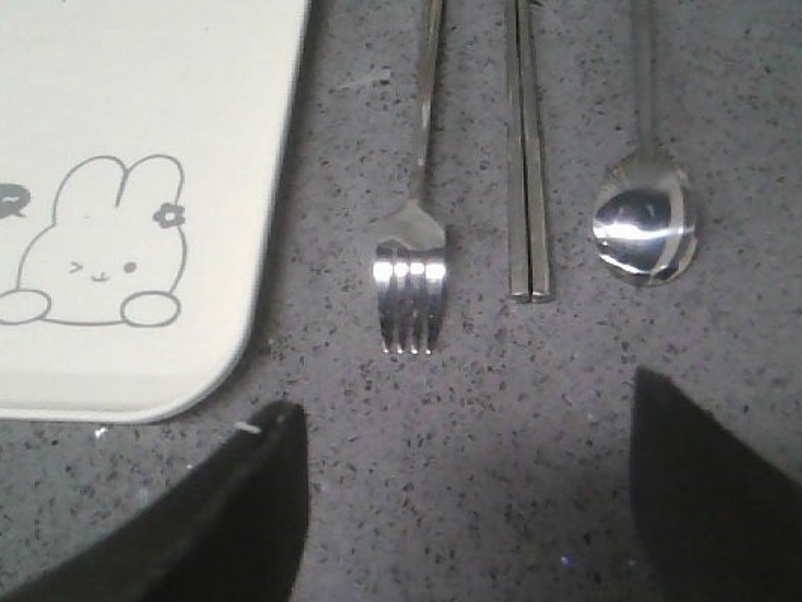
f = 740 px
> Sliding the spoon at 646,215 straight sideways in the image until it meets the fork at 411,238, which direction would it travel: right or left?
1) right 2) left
2
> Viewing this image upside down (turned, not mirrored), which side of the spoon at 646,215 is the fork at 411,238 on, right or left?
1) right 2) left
1
